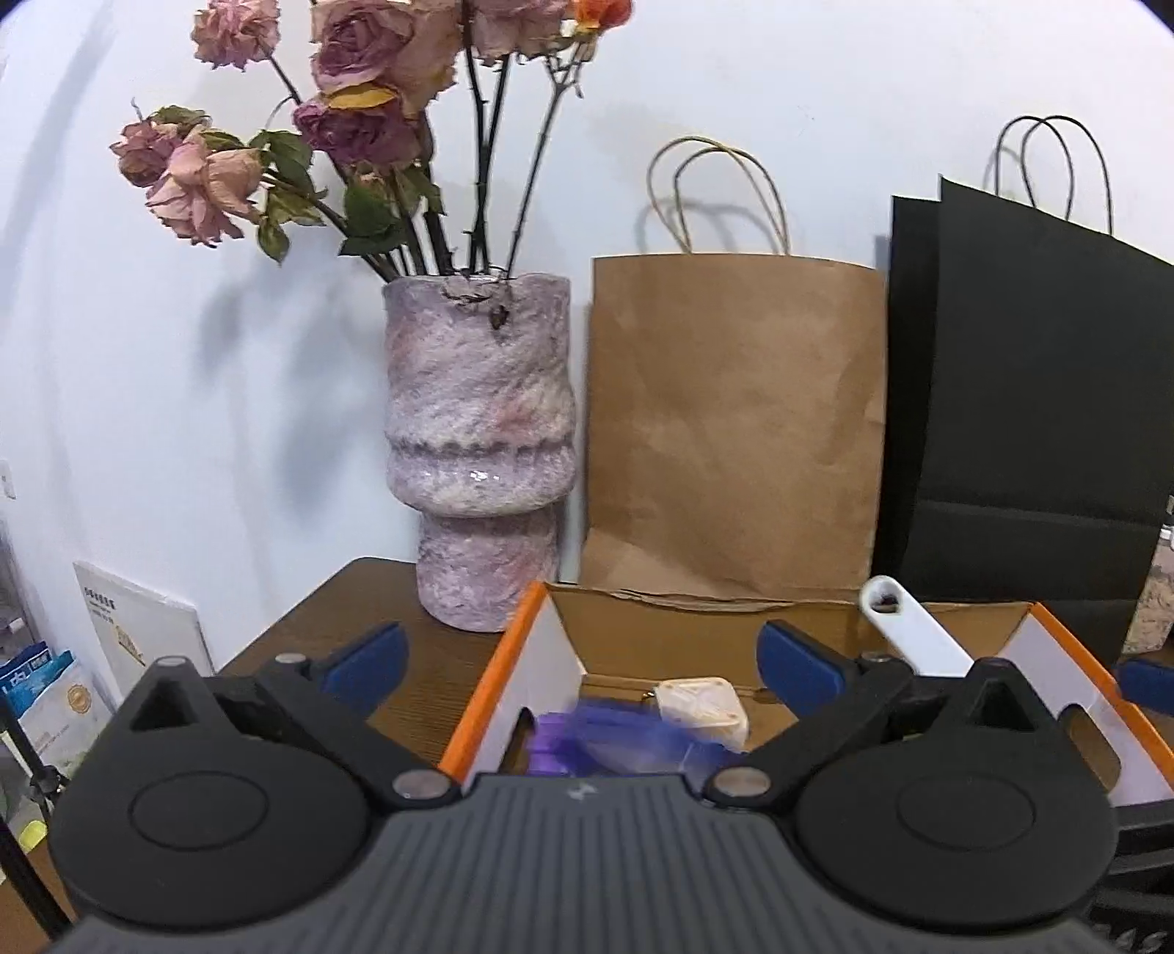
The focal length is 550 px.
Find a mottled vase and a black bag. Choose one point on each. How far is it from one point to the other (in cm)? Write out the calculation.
Mottled vase: pixel (483, 398), depth ~ 31.4 cm
Black bag: pixel (1029, 442), depth ~ 26.4 cm
Difference across the image ~ 34.4 cm
Depth difference = 31.4 - 26.4 = 5.0 cm
Total distance = sqrt(difference across the image**2 + depth difference**2) = sqrt(34.4**2 + 5.0**2) = 34.8 cm
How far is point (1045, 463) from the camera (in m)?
0.264
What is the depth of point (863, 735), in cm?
7.1
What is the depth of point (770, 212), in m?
0.355
